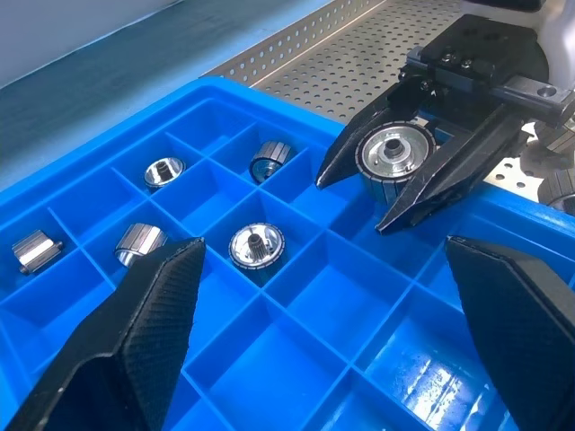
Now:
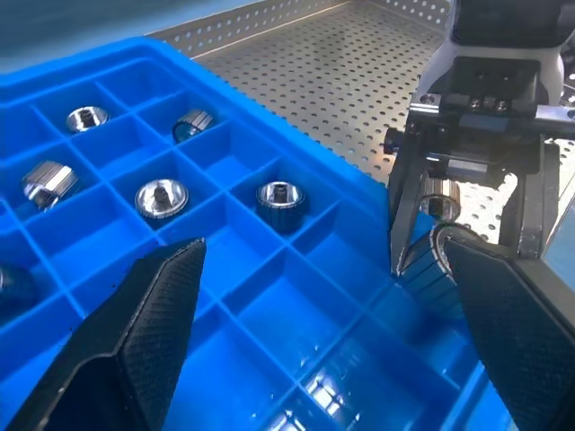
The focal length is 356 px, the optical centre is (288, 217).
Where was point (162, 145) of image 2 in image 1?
[244, 187]
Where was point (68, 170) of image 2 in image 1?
[157, 230]
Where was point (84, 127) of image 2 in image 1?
[163, 181]
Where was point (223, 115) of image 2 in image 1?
[300, 142]
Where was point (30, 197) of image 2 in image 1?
[125, 264]
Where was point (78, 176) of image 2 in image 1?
[167, 234]
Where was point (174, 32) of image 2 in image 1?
[229, 66]
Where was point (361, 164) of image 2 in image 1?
hidden
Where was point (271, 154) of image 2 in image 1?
hidden
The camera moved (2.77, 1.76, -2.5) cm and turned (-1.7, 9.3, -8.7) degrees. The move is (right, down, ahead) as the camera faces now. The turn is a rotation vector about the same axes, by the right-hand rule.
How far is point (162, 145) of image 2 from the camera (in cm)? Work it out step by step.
In image 1: (244, 187)
Lens distortion: small
With the camera's turn undone = (244, 187) rotated by (1.7, -9.3, 8.7) degrees = (190, 164)
Parallax in x = 190 - 162 = 28 px
Pixels from centre = 190 - 288 = -98 px
Depth = (focal length × move right - pixels from centre × move ahead) / parallax = (356 × 2.77 - (-98) × (-2.5)) / 28 = (986.12 - 245) / 28 = 741.12 / 28 = 26.5 cm
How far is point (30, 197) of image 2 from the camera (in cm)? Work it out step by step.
In image 1: (125, 264)
Lens distortion: too large to triangulate
Depth ≈ 22.4 cm
